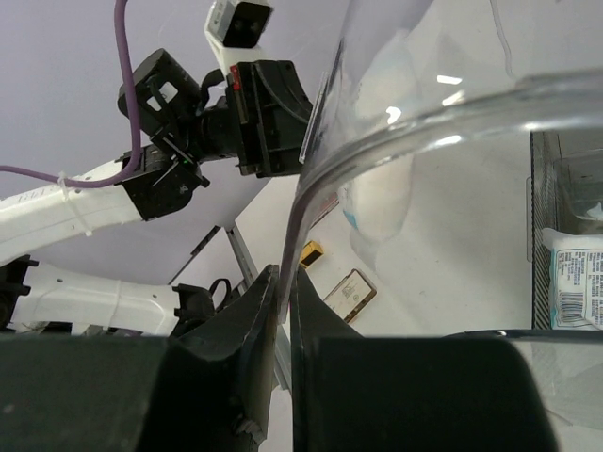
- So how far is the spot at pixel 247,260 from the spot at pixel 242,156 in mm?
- 458 millimeters.
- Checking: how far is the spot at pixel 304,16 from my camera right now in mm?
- 687 millimeters.
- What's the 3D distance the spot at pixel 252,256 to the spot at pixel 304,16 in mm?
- 468 millimeters.
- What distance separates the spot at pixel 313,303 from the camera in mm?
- 101 millimeters.
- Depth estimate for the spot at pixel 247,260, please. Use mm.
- 767 millimeters.
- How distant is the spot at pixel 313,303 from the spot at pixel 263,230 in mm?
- 664 millimeters.
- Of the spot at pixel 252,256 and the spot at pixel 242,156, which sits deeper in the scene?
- The spot at pixel 252,256.
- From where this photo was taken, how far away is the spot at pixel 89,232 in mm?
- 406 millimeters.
